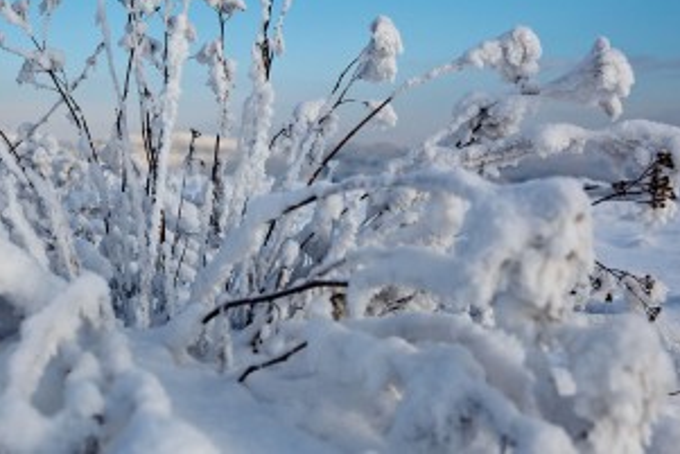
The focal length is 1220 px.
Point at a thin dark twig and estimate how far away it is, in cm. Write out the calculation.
Location: (272, 297)
Opposite edges: (204, 317), (346, 281)
Size in the image = sqrt((346 - 204)**2 + (317 - 281)**2) = 146 px
Actual size ~ 9.0 cm
Depth = focal length * actual size / size in the image = 1220 * 9.0 / 146 = 75.2 cm
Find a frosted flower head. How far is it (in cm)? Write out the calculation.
Location: (509, 55)
Opposite edges: (464, 59), (541, 50)
Size in the image = sqrt((541 - 464)**2 + (59 - 50)**2) = 78 px
Actual size ~ 5.9 cm
Depth = focal length * actual size / size in the image = 1220 * 5.9 / 78 = 92.3 cm
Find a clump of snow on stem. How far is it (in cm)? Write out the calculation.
Location: (597, 80)
Opposite edges: (545, 93), (631, 68)
Size in the image = sqrt((631 - 545)**2 + (93 - 68)**2) = 90 px
Actual size ~ 6.1 cm
Depth = focal length * actual size / size in the image = 1220 * 6.1 / 90 = 82.7 cm
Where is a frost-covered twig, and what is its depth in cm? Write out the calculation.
Location: (274, 360)
Opposite edges: (238, 378), (308, 342)
Size in the image = sqrt((308 - 238)**2 + (378 - 342)**2) = 79 px
Actual size ~ 4.6 cm
Depth = focal length * actual size / size in the image = 1220 * 4.6 / 79 = 71.0 cm
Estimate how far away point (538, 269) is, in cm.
59.2
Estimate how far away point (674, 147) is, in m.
0.817
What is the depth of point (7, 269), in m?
0.693
